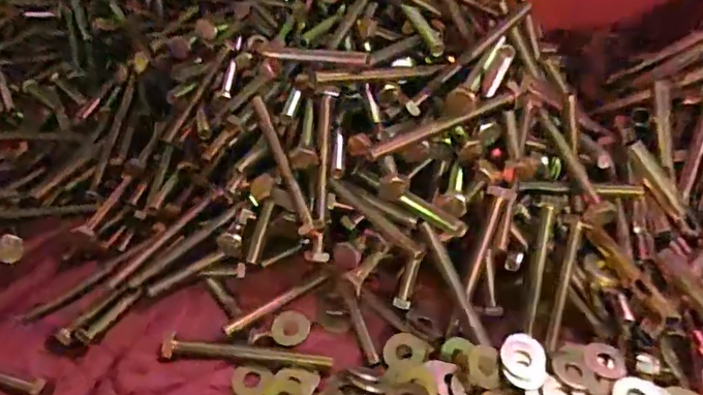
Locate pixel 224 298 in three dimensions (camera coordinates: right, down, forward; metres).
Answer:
(-0.085, 0.068, 0.378)

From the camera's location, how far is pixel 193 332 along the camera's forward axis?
1.149ft

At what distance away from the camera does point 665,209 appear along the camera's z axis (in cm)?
37.9

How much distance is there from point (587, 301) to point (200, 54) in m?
0.330

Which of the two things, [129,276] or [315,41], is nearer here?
[129,276]

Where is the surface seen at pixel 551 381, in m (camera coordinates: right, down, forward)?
(0.113, 0.104, 0.332)

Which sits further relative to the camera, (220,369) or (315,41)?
(315,41)

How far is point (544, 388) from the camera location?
32.7 cm

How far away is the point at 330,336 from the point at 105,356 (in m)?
0.137

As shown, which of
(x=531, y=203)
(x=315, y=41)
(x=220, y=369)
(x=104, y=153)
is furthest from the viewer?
(x=104, y=153)

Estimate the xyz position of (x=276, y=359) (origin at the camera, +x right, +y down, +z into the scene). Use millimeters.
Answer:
(-46, 98, 342)

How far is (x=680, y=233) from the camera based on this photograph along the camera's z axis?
0.378m

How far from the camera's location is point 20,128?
1.724 feet

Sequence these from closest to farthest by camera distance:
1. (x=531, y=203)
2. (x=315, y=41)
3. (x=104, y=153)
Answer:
(x=531, y=203) < (x=315, y=41) < (x=104, y=153)

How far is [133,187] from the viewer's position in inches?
16.79

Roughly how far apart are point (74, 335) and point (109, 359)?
3.1 cm

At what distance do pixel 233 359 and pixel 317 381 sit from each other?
0.176ft

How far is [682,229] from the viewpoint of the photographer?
0.381m

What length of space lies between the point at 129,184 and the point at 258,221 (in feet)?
0.405

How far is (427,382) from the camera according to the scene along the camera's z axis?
327 millimetres

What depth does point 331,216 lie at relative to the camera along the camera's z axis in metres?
0.388

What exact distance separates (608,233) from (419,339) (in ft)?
0.475

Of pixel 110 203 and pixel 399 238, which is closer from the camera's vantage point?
pixel 399 238
